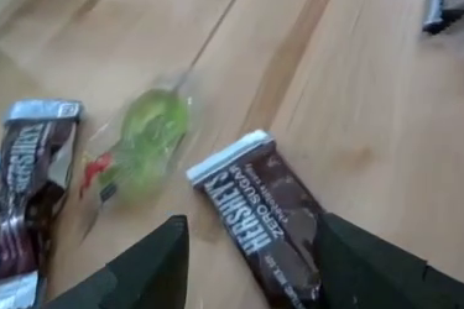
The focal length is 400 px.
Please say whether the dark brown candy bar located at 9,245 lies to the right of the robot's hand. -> no
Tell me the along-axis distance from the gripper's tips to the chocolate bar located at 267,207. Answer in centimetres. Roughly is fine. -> Close to 1 centimetre.
